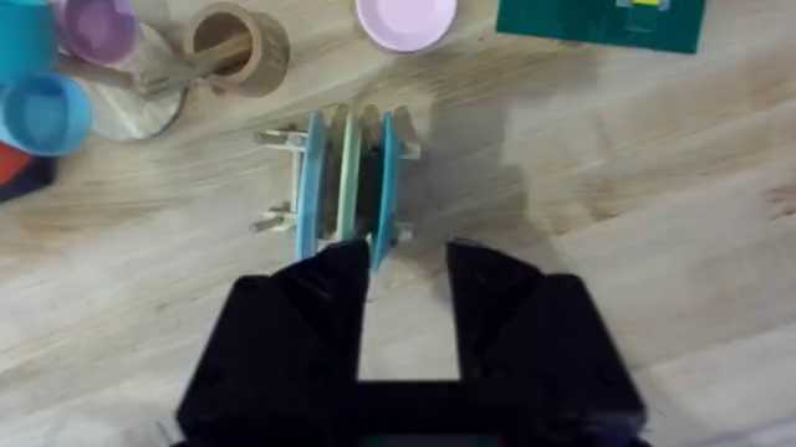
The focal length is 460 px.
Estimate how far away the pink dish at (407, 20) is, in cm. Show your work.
True size: about 7.0 cm
Edge pixels: (362, 26), (450, 26)
Apparent size = 450 - 362 = 88 px
Depth = focal length * true size / apparent size = 460 * 7.0 / 88 = 36.6 cm
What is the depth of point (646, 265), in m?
0.386
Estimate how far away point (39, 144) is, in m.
0.306
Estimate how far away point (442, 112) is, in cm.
38.0
